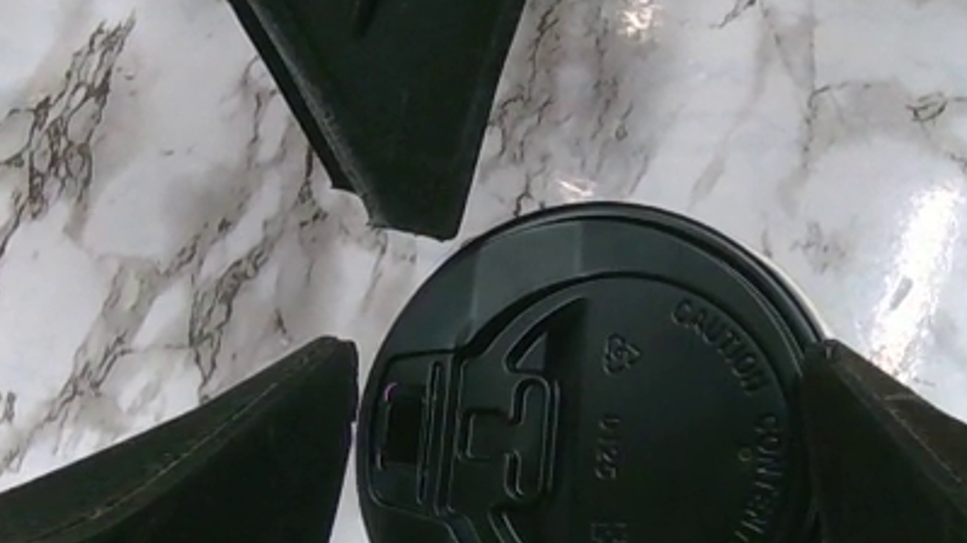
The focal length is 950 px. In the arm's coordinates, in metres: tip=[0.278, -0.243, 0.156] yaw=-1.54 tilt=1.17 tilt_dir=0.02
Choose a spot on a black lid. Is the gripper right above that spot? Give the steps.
Black lid: at (587, 476)
Where the gripper would land: (578, 381)
Error right in the picture ~ 0.002 m
Error up in the picture ~ -0.016 m
Picture right, in the arm's axes = (cos(yaw), sin(yaw)) = (cos(-1.54), sin(-1.54)) = (0.031, -1.000)
Picture up, in the arm's axes = (-sin(yaw), cos(yaw)) = (1.000, 0.031)
Move = error right * picture right + error up * picture up = 0.002 * (0.031, -1.000) + (-0.016) * (1.000, 0.031) = (-0.016, -0.002) m
Target = tip + move = (0.278, -0.243) + (-0.016, -0.002) = (0.262, -0.245) m
Distance to move = sqrt((-0.016)**2 + (-0.002)**2) = 0.016 m
Lined up (within 0.02 m)? 0.016 < 0.02, so yes
